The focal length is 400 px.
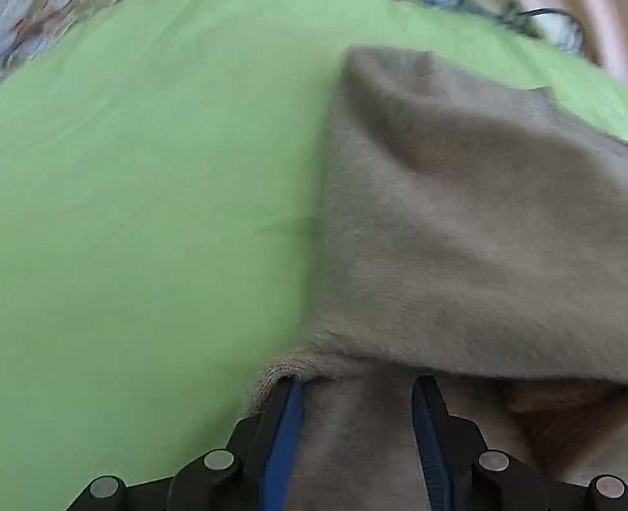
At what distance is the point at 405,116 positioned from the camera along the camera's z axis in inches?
7.00

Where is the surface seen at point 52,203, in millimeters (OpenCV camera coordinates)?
(-123, -26, 155)

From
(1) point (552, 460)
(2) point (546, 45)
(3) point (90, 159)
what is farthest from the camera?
(2) point (546, 45)

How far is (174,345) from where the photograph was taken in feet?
0.42

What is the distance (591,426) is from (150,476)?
14.7 centimetres

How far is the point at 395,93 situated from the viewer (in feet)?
0.62

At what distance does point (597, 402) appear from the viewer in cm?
10.4

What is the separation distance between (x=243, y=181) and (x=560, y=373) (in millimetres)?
148

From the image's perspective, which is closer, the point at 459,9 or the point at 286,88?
the point at 286,88

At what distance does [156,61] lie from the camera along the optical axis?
221 millimetres

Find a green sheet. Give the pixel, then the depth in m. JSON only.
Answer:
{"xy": [109, 238], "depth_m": 0.149}

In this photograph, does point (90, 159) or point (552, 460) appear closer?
point (552, 460)

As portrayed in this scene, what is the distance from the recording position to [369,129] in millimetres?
185

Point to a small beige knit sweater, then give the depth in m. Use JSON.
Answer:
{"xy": [481, 212], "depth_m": 0.147}

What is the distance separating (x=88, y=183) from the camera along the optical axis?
16.4 centimetres

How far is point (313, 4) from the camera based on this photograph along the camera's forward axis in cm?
27.8

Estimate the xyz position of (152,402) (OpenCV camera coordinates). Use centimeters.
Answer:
(-5.4, 4.7, 11.6)

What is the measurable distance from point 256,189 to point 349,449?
113mm

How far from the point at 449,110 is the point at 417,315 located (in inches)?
4.32
